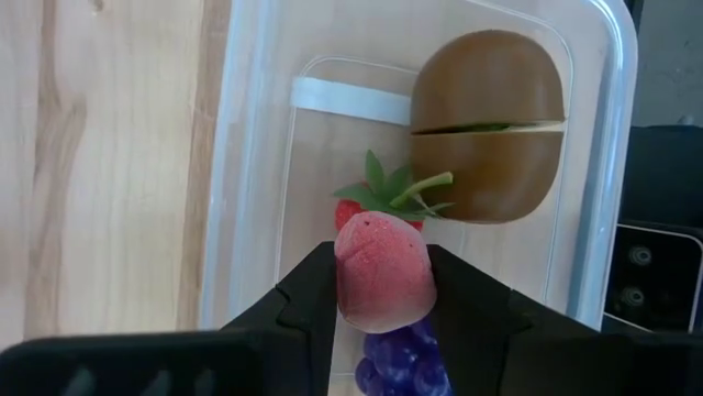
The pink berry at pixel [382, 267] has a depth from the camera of 8.9 cm.
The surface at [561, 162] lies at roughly 17.1 cm from the camera.
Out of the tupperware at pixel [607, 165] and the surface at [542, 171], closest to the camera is the surface at [542, 171].
